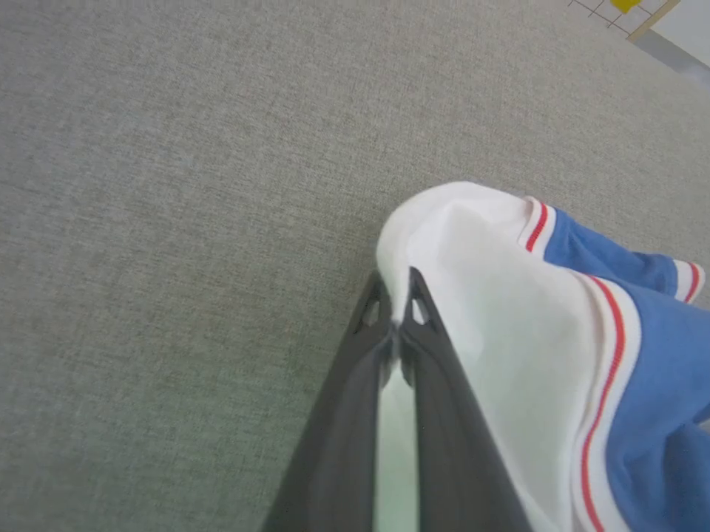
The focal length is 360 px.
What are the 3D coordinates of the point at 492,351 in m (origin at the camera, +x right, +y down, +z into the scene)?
(0.049, 0.030, 0.124)

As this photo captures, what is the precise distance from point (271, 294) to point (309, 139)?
67 millimetres

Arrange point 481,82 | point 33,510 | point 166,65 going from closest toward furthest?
point 33,510, point 166,65, point 481,82

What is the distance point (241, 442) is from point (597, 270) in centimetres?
16.3

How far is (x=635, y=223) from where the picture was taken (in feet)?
0.61

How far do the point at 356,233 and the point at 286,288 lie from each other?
3.5 cm

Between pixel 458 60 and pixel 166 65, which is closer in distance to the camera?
pixel 166 65

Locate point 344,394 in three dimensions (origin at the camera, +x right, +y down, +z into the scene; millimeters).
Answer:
(-2, 23, 66)

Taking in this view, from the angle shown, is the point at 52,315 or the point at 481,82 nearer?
the point at 52,315

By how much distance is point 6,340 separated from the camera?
0.12 metres

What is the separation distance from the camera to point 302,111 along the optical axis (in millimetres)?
154

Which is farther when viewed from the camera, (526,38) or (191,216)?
(526,38)

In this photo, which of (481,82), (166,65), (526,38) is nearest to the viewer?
(166,65)

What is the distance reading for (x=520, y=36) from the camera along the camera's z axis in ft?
0.68

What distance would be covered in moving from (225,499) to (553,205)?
0.610 feet

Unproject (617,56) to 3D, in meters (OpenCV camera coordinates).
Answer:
(0.188, -0.151, 0.233)

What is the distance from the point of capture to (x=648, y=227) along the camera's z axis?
0.19 metres

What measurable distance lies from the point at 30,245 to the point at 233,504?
10.8 centimetres

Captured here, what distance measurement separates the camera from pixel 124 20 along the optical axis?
0.15 metres

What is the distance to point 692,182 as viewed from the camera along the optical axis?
21.1 cm

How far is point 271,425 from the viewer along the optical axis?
0.13 meters

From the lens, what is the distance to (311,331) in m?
0.13

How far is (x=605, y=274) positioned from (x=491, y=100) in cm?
10.6
